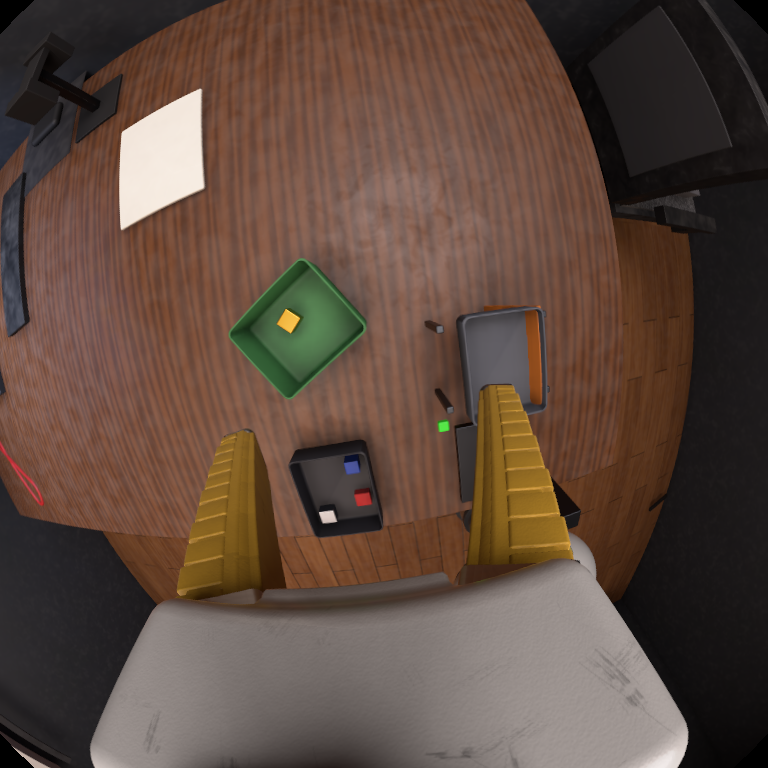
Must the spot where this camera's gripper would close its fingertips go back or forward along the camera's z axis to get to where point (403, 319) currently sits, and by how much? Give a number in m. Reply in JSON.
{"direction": "forward", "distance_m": 0.306}

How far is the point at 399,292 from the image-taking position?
1.511 ft

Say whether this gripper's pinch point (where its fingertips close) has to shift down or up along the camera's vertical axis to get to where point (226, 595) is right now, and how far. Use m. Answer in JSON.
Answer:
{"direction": "down", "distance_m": 0.021}

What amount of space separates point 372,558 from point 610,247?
176.1 cm

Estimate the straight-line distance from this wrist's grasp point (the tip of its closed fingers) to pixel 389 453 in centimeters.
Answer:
38.0

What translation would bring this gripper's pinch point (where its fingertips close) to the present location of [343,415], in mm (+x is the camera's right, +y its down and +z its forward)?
(-58, 26, 345)

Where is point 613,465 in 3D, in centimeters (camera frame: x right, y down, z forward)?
(139.8, 49.6, 150.6)

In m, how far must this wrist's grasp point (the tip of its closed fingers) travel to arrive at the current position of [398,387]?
0.338

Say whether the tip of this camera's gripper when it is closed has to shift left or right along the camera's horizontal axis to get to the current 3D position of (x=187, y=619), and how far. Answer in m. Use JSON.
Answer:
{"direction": "left", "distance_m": 0.026}

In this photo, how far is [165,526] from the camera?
0.576 metres

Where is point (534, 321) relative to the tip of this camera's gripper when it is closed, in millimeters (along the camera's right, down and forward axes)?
(203, -106, 200)

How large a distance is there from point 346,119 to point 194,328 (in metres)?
0.430

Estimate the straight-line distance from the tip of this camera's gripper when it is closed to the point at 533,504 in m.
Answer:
0.109

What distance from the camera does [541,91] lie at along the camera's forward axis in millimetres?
353

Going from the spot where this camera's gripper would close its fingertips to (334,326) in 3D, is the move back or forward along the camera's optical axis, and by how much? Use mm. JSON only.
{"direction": "forward", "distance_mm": 302}

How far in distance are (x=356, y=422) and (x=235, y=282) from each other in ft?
1.000

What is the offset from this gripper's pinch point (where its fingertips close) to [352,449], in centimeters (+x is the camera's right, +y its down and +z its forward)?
(-4.1, 7.8, 32.2)

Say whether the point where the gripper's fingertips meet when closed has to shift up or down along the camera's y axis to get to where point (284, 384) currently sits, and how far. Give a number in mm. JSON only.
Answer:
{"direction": "up", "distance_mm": 25}

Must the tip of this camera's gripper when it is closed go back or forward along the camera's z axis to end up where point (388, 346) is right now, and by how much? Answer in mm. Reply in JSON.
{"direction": "forward", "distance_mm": 317}

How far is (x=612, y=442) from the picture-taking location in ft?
1.829
